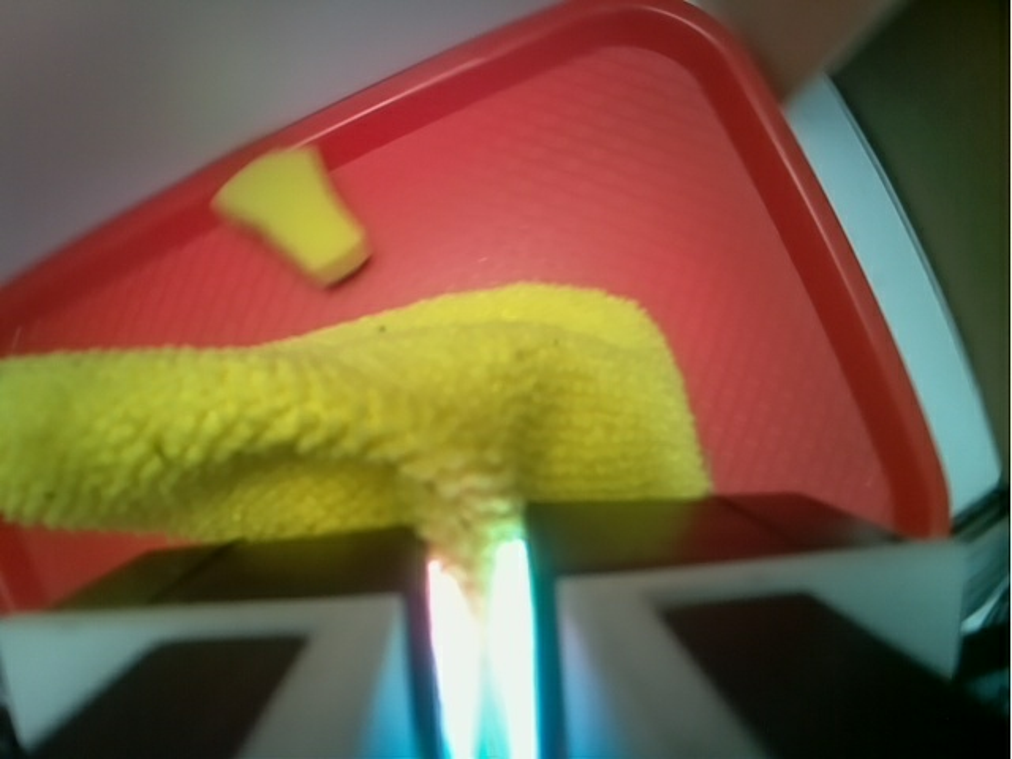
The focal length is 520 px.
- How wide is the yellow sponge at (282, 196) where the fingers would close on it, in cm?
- approx. 3.7 centimetres
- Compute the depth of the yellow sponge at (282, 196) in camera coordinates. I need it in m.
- approx. 0.216 metres
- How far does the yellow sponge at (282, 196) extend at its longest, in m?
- approx. 0.063 metres
